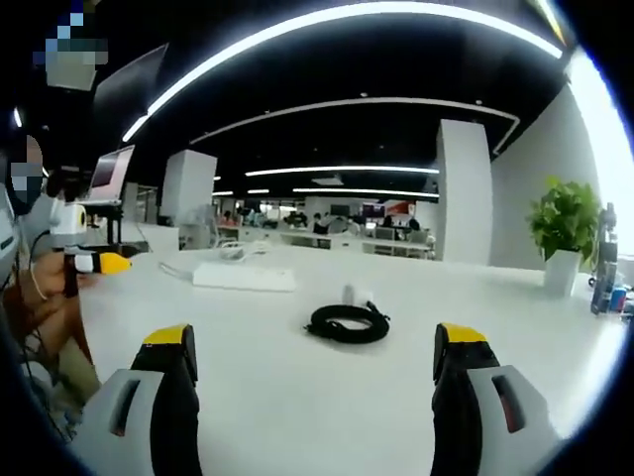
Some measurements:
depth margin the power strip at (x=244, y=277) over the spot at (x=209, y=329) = 175 millimeters
